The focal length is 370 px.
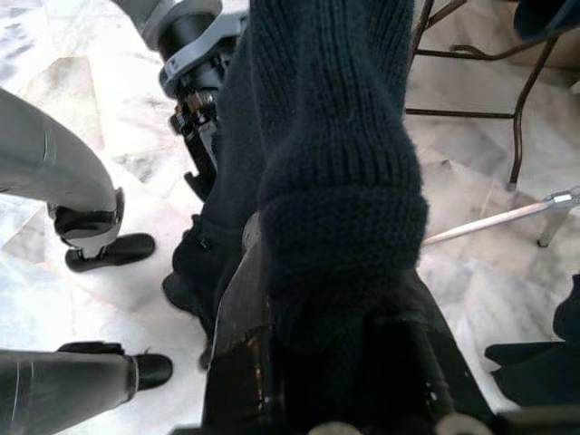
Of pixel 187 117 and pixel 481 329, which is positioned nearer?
pixel 187 117

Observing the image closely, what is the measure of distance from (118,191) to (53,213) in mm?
83

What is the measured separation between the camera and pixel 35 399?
0.982ft

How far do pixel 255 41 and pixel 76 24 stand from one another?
1.223 meters

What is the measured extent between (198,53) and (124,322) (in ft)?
2.282

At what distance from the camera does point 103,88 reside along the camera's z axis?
37.58 inches

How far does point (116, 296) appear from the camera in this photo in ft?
2.530

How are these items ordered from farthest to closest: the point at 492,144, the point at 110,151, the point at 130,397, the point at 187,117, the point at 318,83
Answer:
the point at 492,144 > the point at 110,151 > the point at 130,397 > the point at 187,117 > the point at 318,83

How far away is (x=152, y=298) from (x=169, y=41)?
2.182ft

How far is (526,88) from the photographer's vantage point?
39.81 inches

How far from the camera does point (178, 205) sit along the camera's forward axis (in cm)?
89.1

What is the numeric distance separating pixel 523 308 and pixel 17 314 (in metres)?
1.176

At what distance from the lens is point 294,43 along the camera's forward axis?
0.061m

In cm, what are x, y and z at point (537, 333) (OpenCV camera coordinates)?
(62.4, 31.2, 92.3)

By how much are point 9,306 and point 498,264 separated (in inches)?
45.68

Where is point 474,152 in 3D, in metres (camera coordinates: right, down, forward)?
(0.559, -0.178, 1.119)

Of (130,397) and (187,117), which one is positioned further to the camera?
(130,397)

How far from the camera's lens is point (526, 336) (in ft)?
3.002

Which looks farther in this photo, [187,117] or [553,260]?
[553,260]

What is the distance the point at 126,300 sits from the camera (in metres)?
0.772

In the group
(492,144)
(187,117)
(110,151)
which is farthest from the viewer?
(492,144)

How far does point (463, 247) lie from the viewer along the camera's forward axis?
3.229ft

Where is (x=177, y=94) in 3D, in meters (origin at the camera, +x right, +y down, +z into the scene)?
(-0.074, -0.074, 0.233)
